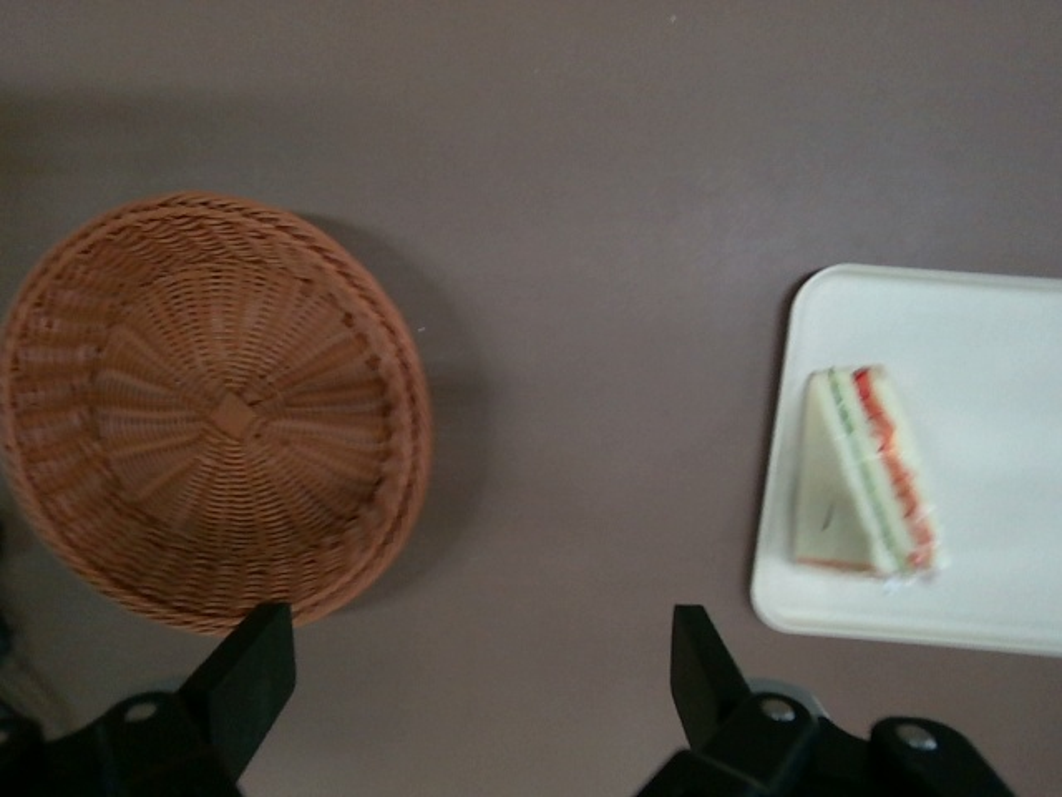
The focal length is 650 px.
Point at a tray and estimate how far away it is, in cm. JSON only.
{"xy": [996, 332], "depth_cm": 44.0}
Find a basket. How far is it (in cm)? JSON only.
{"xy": [216, 407], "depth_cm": 45.6}
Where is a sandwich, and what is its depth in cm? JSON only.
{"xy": [865, 474], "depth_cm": 41.9}
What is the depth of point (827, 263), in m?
0.439
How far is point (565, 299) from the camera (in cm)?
44.9
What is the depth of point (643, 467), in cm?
46.7
